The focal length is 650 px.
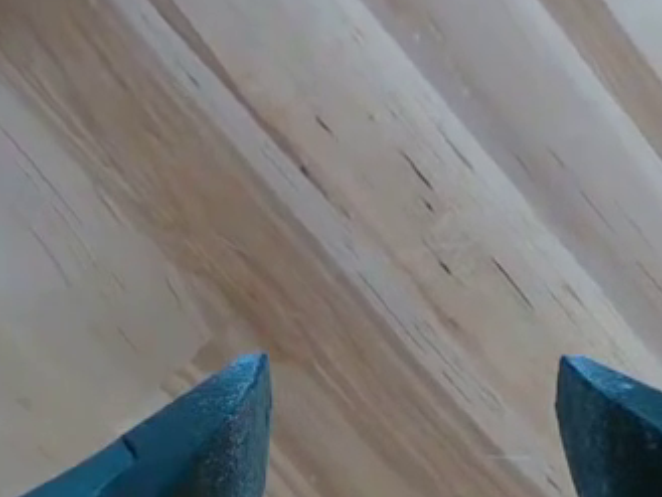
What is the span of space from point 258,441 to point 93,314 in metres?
0.102

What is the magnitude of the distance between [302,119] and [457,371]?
0.290 ft

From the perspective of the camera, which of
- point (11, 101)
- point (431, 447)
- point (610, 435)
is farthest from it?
point (431, 447)

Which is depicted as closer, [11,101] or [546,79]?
[11,101]

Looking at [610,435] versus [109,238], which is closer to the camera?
[610,435]

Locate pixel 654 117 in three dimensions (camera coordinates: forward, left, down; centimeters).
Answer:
(20.6, -10.4, -4.2)

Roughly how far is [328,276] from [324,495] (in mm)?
65

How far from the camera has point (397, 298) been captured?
19.4cm

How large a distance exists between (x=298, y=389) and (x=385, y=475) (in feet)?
0.125

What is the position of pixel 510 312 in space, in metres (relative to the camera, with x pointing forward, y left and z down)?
(0.200, -0.056, 0.020)

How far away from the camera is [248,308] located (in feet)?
0.615

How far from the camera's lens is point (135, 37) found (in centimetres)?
18.1

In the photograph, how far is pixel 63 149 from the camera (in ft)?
0.586

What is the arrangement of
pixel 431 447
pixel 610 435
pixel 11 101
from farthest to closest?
1. pixel 431 447
2. pixel 11 101
3. pixel 610 435

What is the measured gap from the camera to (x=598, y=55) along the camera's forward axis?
203mm

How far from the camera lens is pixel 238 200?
0.611 ft

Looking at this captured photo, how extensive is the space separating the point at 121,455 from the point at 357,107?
0.139 meters

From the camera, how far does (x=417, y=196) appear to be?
19.5cm

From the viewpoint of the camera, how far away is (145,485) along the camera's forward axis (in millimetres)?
64

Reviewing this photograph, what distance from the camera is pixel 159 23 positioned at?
0.596 ft

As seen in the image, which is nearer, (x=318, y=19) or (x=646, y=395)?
(x=646, y=395)

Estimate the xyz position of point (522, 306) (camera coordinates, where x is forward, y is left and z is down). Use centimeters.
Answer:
(20.1, -6.0, 1.8)

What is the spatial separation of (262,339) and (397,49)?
0.093 metres
